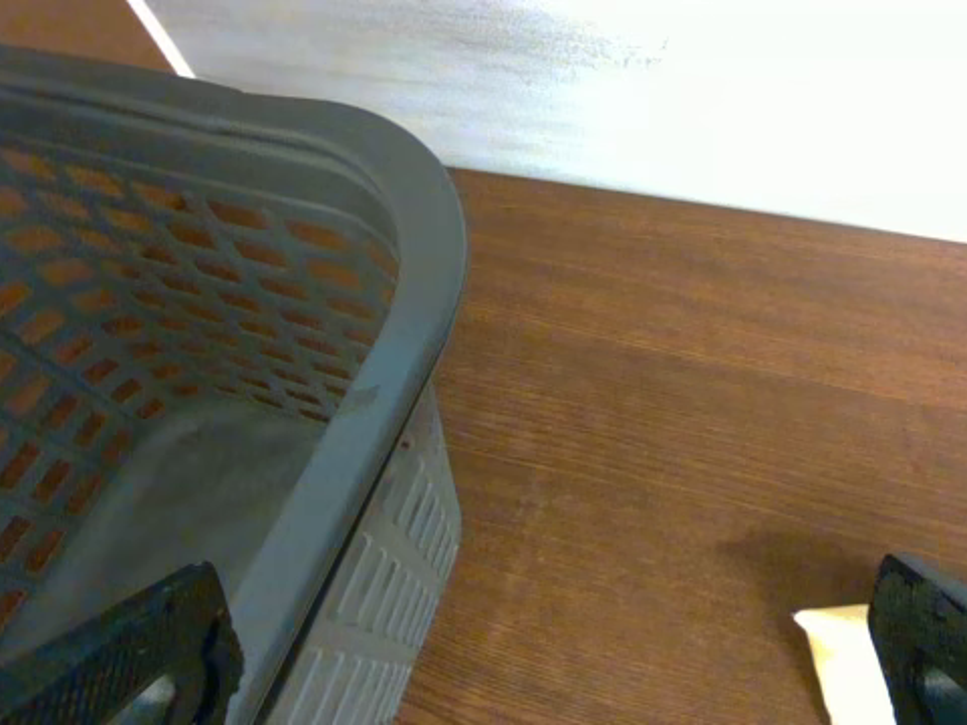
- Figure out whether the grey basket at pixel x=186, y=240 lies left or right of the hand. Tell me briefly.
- Left!
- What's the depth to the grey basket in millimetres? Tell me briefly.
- It's 300 millimeters away.
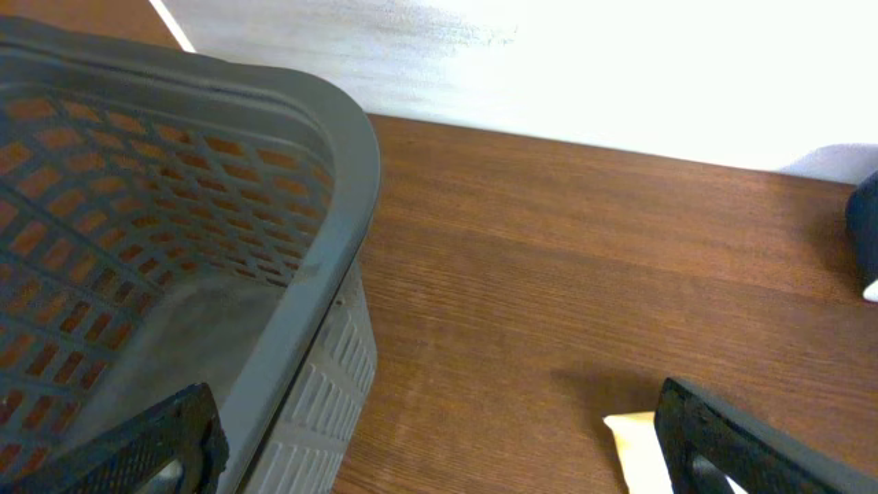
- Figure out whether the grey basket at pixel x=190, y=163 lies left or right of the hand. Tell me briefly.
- Left!
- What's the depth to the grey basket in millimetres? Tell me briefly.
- It's 303 millimeters away.
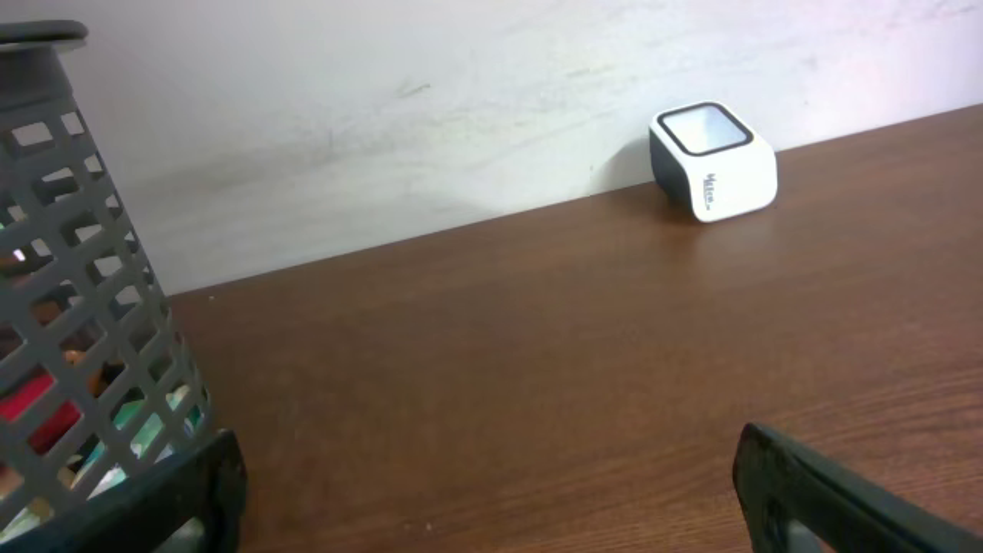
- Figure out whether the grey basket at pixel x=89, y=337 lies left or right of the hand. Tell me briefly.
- Left!
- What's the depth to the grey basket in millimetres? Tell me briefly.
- It's 265 millimeters away.
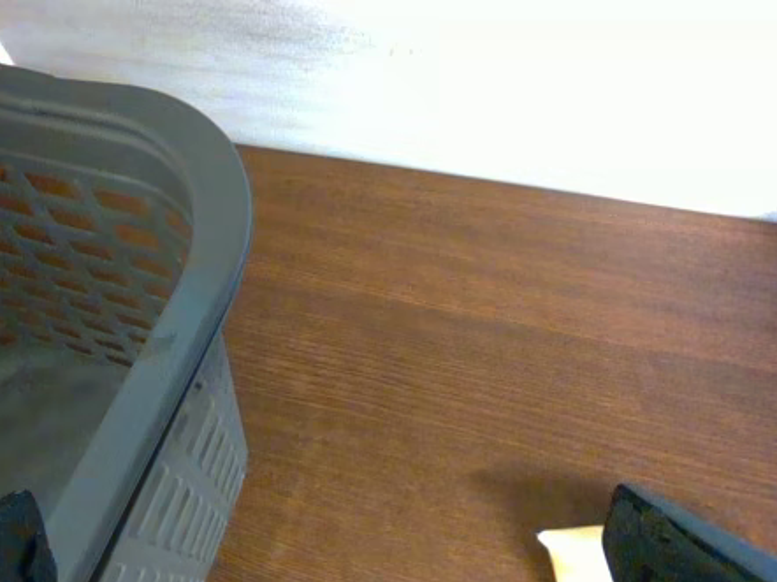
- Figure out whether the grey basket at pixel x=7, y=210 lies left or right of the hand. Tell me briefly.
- Left!
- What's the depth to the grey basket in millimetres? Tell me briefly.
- It's 294 millimeters away.
